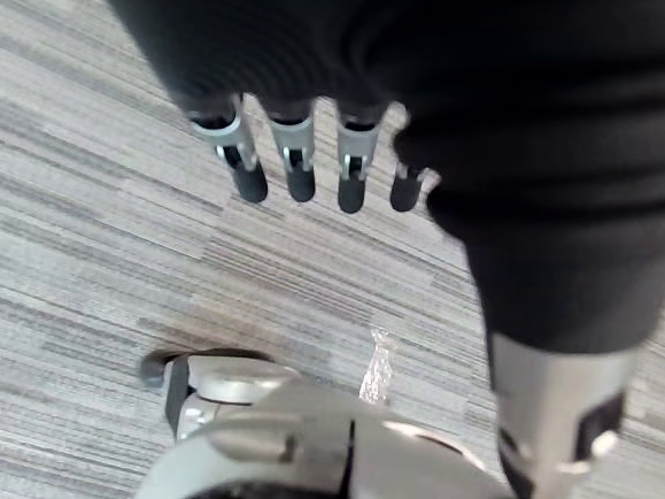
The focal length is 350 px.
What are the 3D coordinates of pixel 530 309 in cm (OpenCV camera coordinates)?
(3.7, 1.1, 6.2)

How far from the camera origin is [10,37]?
23.32 inches

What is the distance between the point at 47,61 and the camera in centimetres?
60.0

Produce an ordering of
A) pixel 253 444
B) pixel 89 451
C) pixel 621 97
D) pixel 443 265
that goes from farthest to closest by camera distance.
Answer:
pixel 443 265, pixel 89 451, pixel 253 444, pixel 621 97

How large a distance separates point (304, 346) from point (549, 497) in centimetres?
55.2

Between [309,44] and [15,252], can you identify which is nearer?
[309,44]

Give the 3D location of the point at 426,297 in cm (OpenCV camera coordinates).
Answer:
(19.8, 10.0, 71.1)

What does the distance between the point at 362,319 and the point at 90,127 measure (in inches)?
22.34

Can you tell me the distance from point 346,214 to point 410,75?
25.02 inches

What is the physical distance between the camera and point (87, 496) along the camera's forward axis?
1.626ft

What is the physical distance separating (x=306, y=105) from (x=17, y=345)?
1.999 ft

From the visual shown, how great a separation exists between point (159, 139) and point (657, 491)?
1.374 metres

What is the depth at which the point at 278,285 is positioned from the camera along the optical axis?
629mm

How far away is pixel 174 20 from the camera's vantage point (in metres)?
0.069

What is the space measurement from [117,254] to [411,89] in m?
0.620

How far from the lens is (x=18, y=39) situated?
0.595 metres

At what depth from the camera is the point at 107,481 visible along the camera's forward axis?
0.505m

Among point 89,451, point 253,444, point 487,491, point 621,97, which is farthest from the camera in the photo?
point 89,451

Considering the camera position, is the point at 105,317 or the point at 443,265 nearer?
the point at 105,317

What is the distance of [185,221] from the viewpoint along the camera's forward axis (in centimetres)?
60.8

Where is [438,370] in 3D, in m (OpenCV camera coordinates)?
(0.216, 0.248, 0.686)

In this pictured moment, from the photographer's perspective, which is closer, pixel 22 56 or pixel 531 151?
pixel 531 151

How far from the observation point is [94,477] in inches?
19.78
